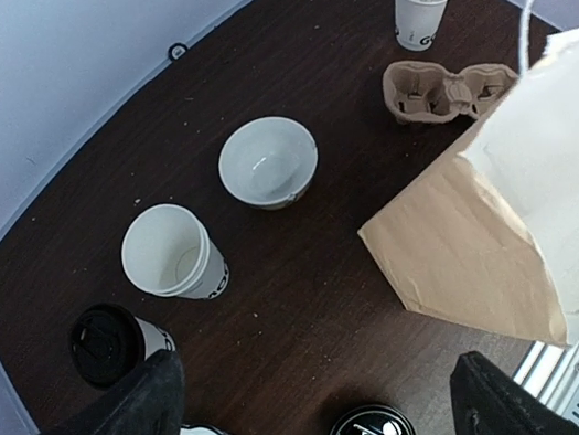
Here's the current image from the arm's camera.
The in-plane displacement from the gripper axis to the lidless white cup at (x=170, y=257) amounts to 16.4 centimetres to the left and 14.9 centimetres down.
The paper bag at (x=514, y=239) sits 15.7 centimetres from the camera.
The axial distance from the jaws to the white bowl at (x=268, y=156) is 38.6 centimetres.
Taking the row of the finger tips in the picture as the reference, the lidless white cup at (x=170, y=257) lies above it.
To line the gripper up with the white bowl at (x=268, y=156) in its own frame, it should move 6.4 centimetres to the left and 7.8 centimetres down.
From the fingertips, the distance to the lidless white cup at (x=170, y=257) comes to 33.8 centimetres.
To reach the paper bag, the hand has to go right.
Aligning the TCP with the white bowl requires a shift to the left.
